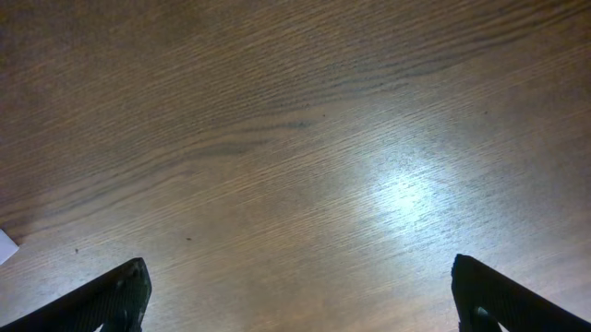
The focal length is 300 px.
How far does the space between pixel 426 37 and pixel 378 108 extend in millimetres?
58

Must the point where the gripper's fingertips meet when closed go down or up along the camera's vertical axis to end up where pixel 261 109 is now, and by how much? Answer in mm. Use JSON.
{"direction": "up", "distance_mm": 75}

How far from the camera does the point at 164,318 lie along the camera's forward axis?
282mm

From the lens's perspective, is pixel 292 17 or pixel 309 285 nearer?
pixel 292 17

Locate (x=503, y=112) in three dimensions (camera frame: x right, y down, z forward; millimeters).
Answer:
(168, -41, 236)

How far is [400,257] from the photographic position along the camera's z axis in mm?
283

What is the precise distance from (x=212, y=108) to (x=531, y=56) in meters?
0.24

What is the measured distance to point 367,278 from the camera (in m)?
0.29

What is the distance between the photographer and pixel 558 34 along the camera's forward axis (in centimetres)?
21.7

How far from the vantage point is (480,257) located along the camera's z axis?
0.29 metres

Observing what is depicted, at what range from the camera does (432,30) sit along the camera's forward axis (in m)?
0.21

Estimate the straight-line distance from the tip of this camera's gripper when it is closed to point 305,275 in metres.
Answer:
0.20

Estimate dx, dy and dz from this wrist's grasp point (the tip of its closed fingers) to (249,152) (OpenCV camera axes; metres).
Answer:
(-0.032, -0.044, 0.132)

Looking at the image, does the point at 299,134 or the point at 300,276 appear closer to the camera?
the point at 299,134

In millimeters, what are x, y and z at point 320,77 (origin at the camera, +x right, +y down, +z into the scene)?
(20, -62, 211)

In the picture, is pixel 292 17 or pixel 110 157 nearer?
pixel 292 17

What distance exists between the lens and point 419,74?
217 mm

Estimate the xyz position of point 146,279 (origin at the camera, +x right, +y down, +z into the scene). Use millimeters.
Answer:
(-48, 38, 97)

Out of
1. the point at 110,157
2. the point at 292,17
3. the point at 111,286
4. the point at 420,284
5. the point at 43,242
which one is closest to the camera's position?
the point at 111,286

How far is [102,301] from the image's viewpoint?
0.249ft

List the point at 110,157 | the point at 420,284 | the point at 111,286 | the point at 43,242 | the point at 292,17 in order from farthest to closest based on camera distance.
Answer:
the point at 420,284
the point at 43,242
the point at 110,157
the point at 292,17
the point at 111,286

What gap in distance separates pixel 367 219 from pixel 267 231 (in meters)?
0.09

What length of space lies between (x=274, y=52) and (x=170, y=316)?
0.26 metres

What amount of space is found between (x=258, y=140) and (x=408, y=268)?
194 millimetres

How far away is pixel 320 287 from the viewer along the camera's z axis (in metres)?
0.29

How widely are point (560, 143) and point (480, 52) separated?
118 millimetres

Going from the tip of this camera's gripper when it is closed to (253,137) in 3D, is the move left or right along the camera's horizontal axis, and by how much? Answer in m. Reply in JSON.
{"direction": "left", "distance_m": 0.029}
